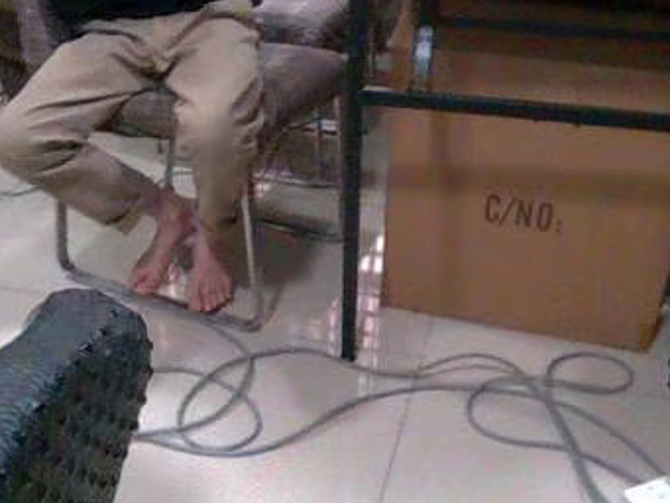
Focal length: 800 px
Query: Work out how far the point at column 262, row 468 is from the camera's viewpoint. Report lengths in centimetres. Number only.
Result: 112
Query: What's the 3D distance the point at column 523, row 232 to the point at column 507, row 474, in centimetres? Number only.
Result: 40
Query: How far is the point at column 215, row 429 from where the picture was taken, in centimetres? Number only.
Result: 118
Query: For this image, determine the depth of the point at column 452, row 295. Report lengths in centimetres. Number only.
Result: 139
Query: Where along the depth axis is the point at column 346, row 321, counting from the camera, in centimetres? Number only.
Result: 128
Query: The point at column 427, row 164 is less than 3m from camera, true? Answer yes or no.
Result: Yes
